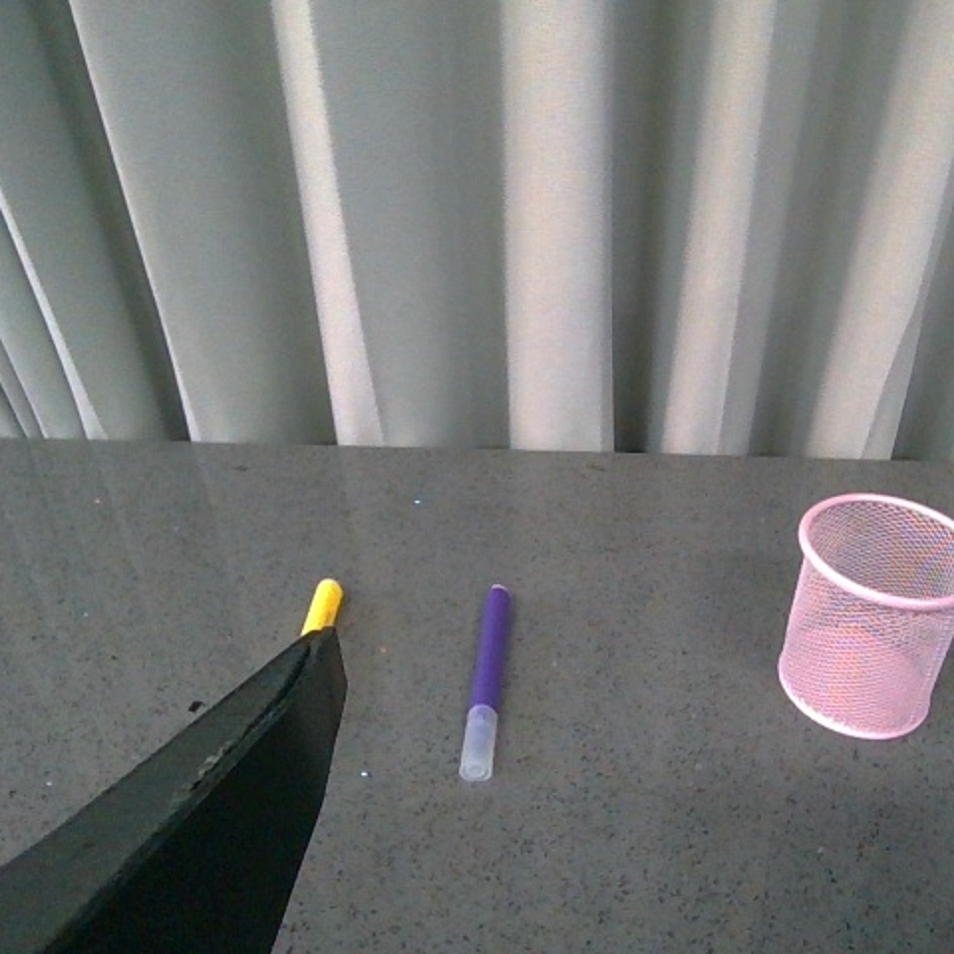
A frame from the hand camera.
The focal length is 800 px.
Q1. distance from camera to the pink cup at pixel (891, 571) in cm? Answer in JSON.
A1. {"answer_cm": 42.7}

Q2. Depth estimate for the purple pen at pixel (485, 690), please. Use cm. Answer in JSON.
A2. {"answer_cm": 42.0}

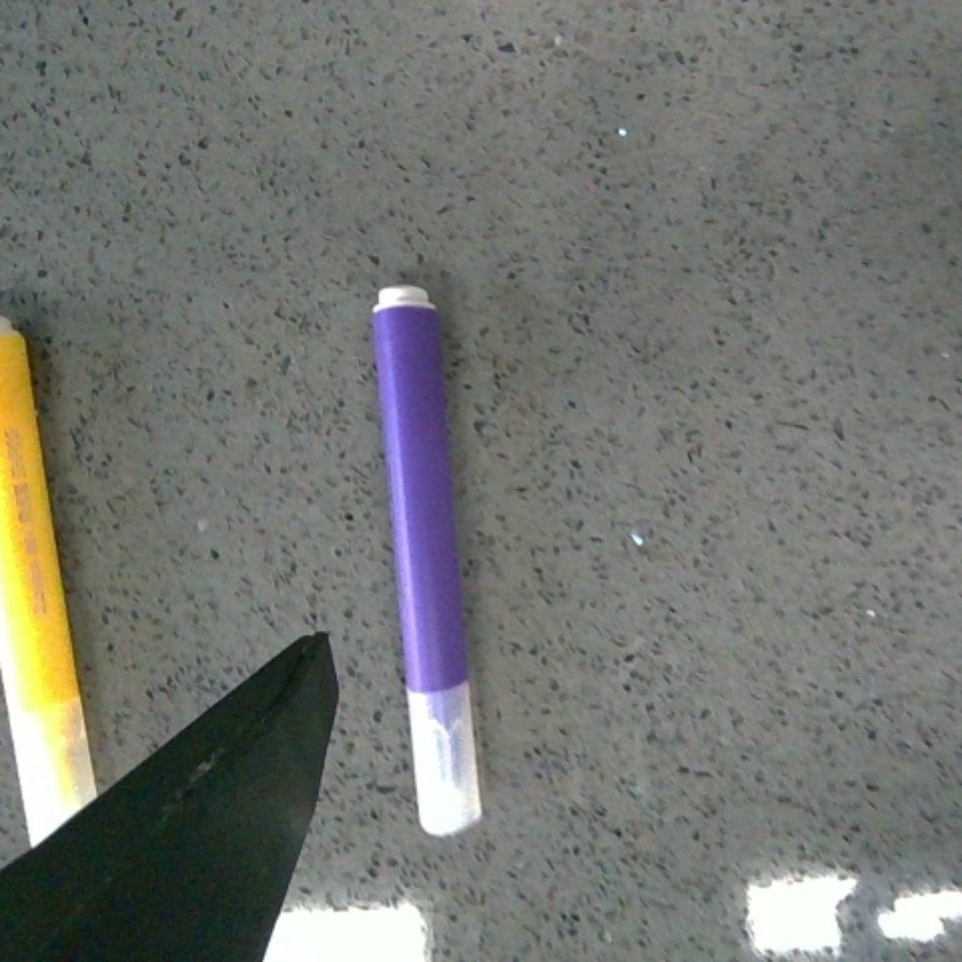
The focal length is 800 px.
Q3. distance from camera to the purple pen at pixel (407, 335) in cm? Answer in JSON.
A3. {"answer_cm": 18.9}

